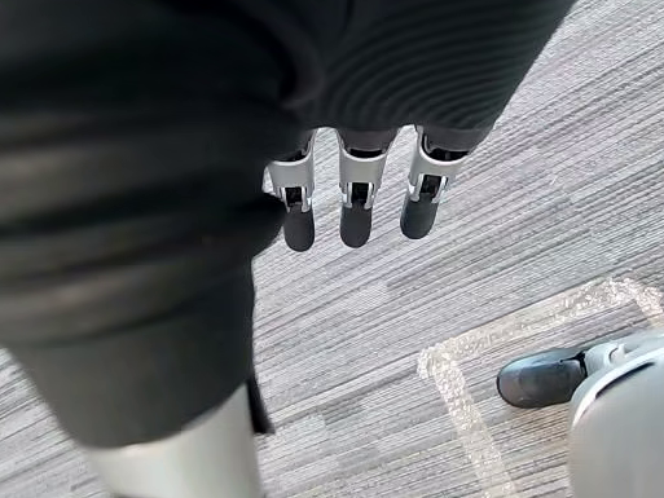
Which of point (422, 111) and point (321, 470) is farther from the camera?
point (321, 470)

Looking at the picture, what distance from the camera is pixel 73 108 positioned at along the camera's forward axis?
0.041m

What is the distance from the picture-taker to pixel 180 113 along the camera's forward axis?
0.045 metres

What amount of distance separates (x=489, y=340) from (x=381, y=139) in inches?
19.89

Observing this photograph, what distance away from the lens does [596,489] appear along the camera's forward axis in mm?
177

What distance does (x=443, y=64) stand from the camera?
6.6 centimetres

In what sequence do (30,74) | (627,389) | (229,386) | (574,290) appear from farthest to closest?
(574,290)
(627,389)
(229,386)
(30,74)

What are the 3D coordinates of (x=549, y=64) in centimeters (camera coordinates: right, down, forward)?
(32.1, -27.3, 58.0)

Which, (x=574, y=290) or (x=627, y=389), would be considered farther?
(x=574, y=290)

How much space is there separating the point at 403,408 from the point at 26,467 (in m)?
0.914

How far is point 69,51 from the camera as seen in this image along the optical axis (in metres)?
0.038

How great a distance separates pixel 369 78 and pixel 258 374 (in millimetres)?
689

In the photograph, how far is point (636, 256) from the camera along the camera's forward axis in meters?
0.500

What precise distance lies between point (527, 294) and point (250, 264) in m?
0.557

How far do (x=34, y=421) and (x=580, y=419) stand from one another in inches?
43.63

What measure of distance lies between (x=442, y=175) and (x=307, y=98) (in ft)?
0.288

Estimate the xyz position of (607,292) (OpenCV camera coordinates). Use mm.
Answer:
(359, 58, 504)

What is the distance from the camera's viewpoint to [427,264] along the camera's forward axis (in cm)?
59.8

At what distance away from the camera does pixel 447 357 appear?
0.566 meters

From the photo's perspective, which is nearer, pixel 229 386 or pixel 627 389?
pixel 229 386

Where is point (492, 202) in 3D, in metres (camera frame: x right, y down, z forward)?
(0.236, -0.069, 0.576)

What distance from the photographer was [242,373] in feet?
0.215

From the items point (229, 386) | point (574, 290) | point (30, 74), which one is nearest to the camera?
point (30, 74)
